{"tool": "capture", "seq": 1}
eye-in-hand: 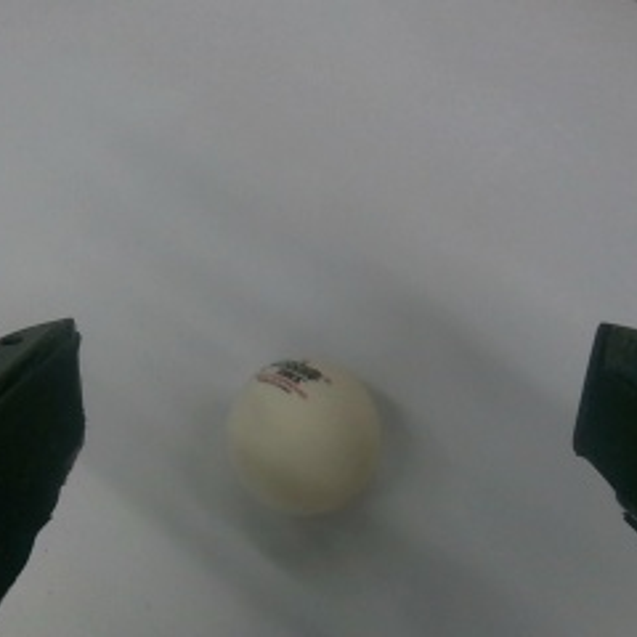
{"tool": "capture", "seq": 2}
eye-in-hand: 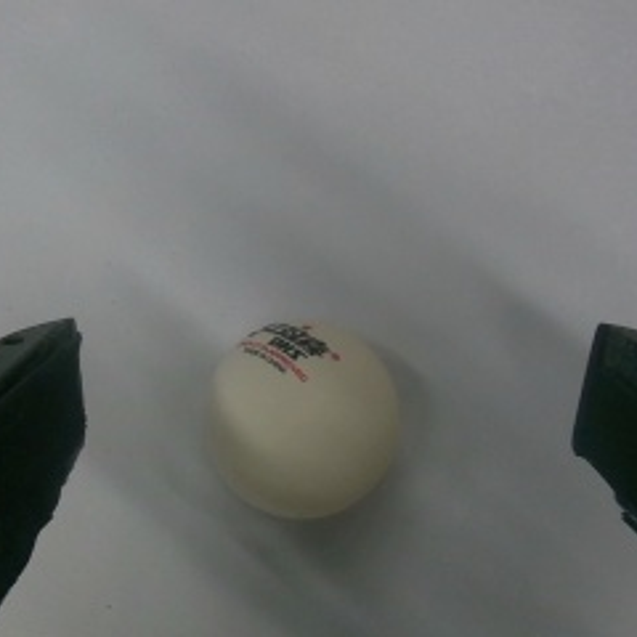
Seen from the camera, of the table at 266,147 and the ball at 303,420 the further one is the table.
